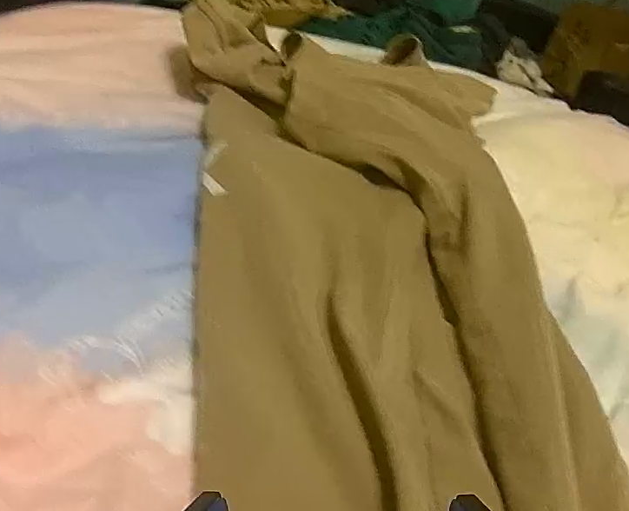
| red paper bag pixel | not visible |
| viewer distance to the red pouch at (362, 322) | no red pouch in view |
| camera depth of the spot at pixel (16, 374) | 229 mm |
